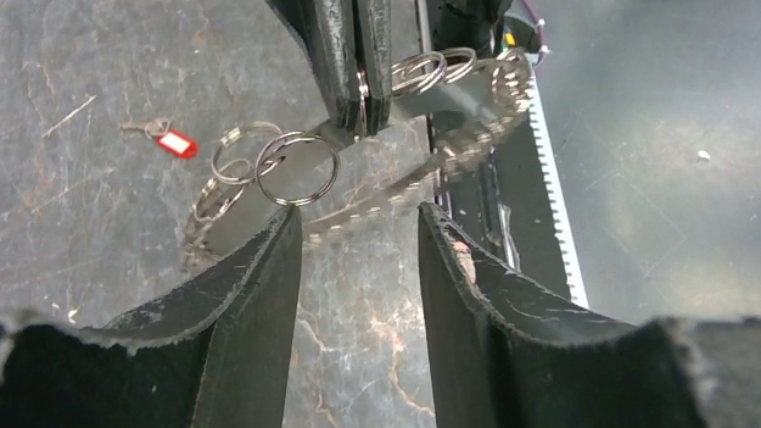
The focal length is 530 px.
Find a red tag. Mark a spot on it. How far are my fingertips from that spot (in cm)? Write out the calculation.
Where the fingertips would meet: at (357, 216), depth ~ 14.9 cm
Red tag: at (182, 145), depth ~ 54.9 cm
Forward = object depth - fingertip depth = 54.9 - 14.9 = 40.0 cm
Right of the fingertips ~ -18.9 cm
Down from the fingertips ~ -2.4 cm
Straight-line distance = sqrt(forward**2 + right**2 + down**2) = sqrt(40.0**2 + (-18.9)**2 + (-2.4)**2) = 44.3 cm
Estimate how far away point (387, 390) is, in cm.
43.6
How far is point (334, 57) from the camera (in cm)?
12.0
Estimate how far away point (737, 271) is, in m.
0.50
